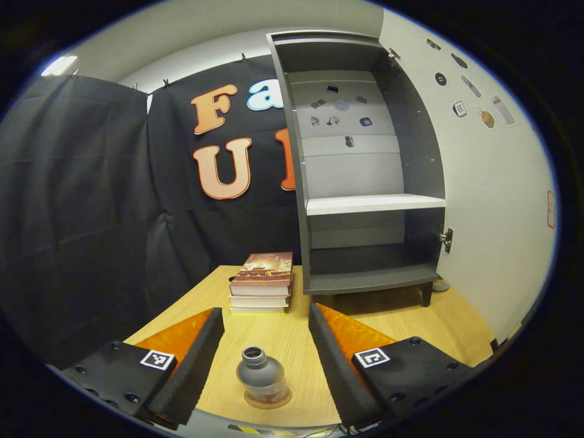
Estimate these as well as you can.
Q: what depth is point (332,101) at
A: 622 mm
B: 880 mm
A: A
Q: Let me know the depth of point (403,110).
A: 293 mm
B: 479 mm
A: B
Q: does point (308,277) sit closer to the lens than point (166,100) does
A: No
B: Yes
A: B
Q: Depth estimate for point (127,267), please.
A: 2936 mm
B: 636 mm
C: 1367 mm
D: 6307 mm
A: B
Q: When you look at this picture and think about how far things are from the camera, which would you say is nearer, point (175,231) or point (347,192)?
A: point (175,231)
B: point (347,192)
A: B
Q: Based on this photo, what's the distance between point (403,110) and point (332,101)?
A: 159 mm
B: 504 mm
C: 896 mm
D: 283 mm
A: D
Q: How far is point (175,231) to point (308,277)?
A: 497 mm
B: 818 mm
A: B
